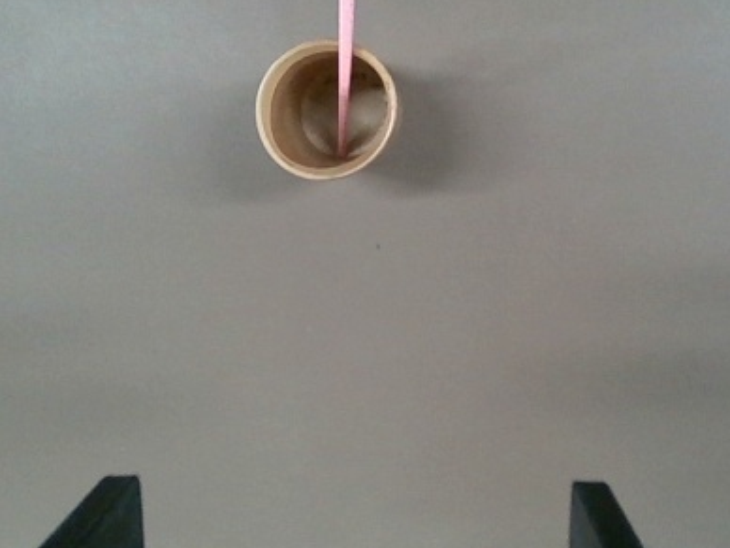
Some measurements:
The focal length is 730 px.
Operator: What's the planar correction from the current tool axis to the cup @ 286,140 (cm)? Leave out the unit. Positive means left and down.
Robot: (+6.6, -8.3)
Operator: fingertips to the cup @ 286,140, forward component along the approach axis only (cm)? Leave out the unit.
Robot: 31.4
